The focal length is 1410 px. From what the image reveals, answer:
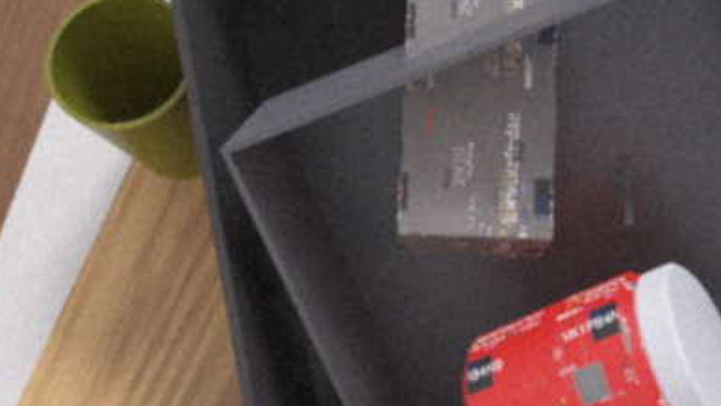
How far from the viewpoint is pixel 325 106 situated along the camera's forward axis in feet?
1.853

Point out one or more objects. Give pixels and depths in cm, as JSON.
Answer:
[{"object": "bin", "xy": [690, 210], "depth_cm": 63.4}, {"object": "jar", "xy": [605, 393], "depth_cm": 53.5}, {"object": "cup", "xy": [126, 78], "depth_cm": 76.4}]

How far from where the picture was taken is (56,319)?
0.777m

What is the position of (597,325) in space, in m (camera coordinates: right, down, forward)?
(0.092, 0.048, 0.545)

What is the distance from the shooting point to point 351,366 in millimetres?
619

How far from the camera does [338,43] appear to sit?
795 mm

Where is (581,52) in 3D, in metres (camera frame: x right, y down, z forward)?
(0.098, -0.067, 0.620)

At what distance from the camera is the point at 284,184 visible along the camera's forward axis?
0.625 meters

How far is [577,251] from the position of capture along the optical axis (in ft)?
2.128

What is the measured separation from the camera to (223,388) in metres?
0.749

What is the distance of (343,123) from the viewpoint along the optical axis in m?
0.647
